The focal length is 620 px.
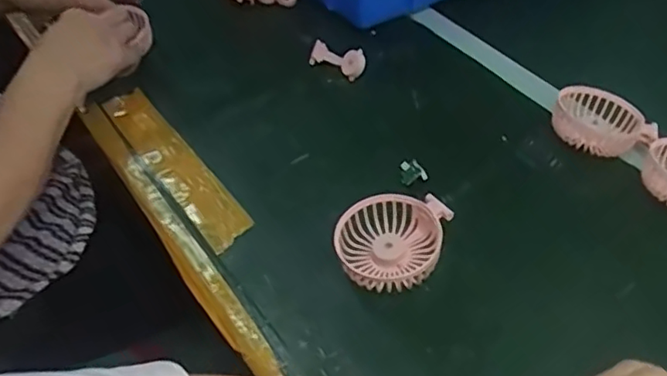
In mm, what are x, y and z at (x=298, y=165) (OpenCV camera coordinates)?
(-34, -23, 634)

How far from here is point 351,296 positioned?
1.693ft

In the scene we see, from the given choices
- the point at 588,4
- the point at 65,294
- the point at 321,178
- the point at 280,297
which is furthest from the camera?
the point at 588,4

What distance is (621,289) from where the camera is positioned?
0.484 metres

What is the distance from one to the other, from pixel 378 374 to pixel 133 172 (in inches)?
12.80

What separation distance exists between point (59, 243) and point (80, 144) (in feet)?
0.368

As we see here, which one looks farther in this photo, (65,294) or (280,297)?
(65,294)

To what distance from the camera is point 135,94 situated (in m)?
0.723

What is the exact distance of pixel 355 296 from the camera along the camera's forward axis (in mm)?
516

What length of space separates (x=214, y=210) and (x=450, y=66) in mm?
419

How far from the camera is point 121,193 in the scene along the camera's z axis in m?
0.764

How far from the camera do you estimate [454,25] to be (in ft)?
2.727

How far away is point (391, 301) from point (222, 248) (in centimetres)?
16.3

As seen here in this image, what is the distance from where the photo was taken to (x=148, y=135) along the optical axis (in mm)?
697

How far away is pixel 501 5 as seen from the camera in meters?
0.852

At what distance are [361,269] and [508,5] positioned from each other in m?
0.513

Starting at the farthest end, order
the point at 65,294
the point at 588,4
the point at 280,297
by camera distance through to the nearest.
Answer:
1. the point at 588,4
2. the point at 65,294
3. the point at 280,297

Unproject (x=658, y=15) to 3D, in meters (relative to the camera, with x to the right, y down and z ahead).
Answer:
(0.484, -0.258, 0.882)

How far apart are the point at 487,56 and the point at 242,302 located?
1.758 feet

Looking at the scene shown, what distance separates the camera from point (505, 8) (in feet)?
2.814

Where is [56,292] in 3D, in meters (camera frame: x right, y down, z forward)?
(-0.292, 0.112, 0.692)

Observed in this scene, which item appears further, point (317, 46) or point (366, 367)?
point (317, 46)

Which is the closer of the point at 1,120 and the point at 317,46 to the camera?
the point at 1,120
